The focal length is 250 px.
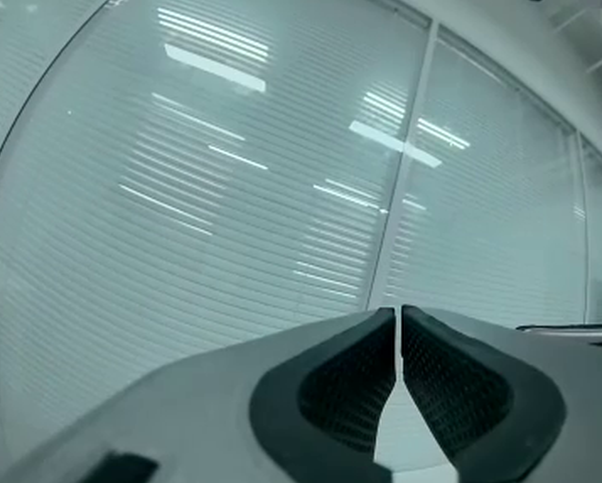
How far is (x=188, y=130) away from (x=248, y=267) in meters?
0.364

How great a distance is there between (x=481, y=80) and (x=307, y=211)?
3.181 ft

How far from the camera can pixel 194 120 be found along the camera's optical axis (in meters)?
0.615

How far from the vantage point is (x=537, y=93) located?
0.787 metres

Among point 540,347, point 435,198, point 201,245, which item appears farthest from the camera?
point 435,198

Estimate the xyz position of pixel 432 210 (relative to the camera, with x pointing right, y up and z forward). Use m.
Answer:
(0.388, 0.083, 0.688)

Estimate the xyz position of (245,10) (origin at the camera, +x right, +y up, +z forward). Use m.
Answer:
(-0.239, 0.713, 0.645)

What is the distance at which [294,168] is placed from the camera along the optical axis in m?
0.644

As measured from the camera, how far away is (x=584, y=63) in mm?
948

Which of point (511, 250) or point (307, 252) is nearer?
point (307, 252)

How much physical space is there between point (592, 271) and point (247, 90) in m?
1.762

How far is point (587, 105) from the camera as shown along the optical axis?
0.888 meters

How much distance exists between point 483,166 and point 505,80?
590mm

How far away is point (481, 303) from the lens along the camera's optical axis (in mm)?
690

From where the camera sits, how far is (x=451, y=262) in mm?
684

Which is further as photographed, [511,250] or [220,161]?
[511,250]

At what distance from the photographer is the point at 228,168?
0.622m

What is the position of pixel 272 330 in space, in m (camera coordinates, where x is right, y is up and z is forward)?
(-0.070, -0.204, 0.617)

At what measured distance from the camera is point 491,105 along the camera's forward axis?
2.487ft

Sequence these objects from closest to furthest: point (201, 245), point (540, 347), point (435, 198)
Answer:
point (540, 347) → point (201, 245) → point (435, 198)

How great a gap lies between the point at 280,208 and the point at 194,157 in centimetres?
24.4

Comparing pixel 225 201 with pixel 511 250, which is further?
pixel 511 250

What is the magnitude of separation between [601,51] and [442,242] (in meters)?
2.650
